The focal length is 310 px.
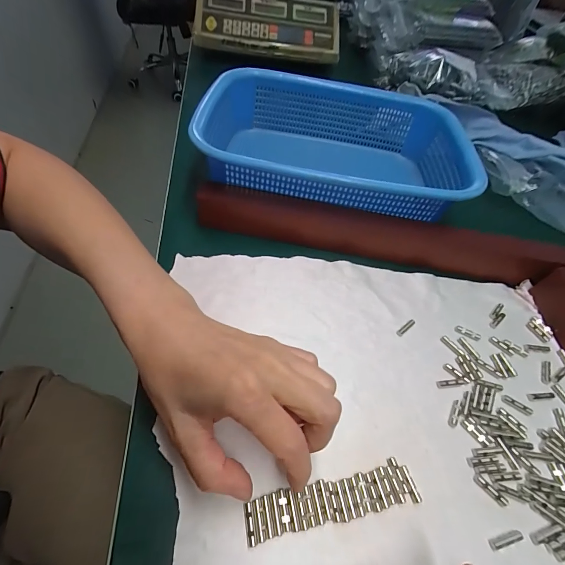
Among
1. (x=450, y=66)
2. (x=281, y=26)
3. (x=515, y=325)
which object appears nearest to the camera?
(x=515, y=325)

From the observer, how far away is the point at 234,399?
0.480ft

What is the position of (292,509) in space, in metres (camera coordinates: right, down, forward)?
(0.006, 0.131, 0.179)

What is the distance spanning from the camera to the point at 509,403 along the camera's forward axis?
0.234 meters

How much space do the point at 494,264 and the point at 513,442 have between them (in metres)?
0.161

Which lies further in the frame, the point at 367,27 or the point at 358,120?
the point at 367,27

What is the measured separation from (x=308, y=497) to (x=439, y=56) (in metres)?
0.576

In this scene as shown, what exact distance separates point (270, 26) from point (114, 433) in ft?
2.137

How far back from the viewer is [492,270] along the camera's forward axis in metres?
0.306

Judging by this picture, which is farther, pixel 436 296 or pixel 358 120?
pixel 358 120

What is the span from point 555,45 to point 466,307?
0.705 metres

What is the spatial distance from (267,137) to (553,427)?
43.6 centimetres

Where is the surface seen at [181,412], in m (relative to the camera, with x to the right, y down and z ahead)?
(-0.052, 0.067, 0.161)

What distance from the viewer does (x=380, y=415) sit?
0.732ft

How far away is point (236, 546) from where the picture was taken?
170mm

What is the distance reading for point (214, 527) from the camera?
173mm

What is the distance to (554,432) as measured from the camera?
225 mm

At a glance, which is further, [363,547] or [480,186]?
[480,186]

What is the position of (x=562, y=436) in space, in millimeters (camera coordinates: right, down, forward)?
(202, 111, 224)

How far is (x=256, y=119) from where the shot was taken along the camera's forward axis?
1.397 feet

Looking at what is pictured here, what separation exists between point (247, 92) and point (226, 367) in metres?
0.369

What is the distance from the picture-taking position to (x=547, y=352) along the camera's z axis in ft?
0.873

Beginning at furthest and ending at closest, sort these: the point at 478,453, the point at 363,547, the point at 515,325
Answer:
the point at 515,325 > the point at 478,453 > the point at 363,547
